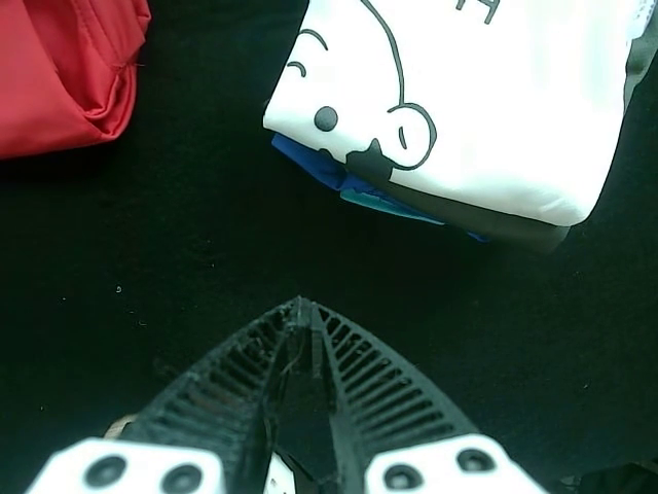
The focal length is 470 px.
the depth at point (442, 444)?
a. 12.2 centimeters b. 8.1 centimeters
b. 8.1 centimeters
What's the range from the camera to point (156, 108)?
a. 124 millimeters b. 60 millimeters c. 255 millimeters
c. 255 millimeters
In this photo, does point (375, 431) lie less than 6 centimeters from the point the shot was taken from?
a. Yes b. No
b. No
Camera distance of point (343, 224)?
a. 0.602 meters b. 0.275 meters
b. 0.275 meters
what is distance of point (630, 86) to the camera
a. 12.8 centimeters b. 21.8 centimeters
b. 21.8 centimeters
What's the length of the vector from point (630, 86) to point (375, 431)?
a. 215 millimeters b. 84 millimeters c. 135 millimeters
a. 215 millimeters
